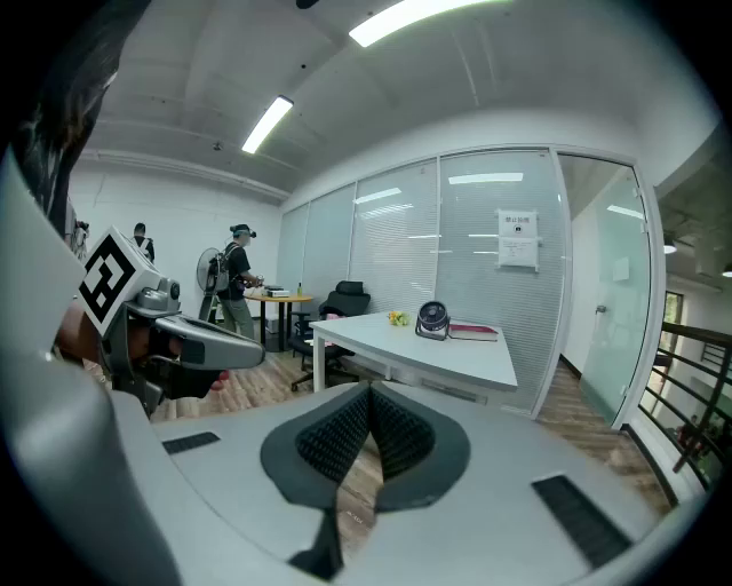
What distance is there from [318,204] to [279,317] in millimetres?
1921

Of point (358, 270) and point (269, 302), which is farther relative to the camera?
point (269, 302)

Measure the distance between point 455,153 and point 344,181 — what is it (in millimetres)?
1559

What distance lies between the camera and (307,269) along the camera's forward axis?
2.77m

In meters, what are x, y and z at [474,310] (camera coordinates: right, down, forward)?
(0.914, 0.109, 1.359)

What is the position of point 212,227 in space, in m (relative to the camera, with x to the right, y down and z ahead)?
(-2.949, -1.344, 2.489)

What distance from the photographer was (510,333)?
3.843 feet

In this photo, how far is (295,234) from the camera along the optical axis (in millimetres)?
3048

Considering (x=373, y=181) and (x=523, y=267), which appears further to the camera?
(x=373, y=181)

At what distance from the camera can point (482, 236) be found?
4.255 feet

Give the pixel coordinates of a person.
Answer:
(238,292)

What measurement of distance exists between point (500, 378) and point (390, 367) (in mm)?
1484

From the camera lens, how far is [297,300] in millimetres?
2152

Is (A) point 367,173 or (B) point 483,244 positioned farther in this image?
(A) point 367,173

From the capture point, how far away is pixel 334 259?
2.37 meters

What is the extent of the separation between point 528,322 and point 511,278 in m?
0.38

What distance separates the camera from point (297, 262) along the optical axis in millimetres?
2964

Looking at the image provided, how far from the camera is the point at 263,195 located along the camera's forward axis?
3178mm

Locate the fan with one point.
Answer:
(431, 321)
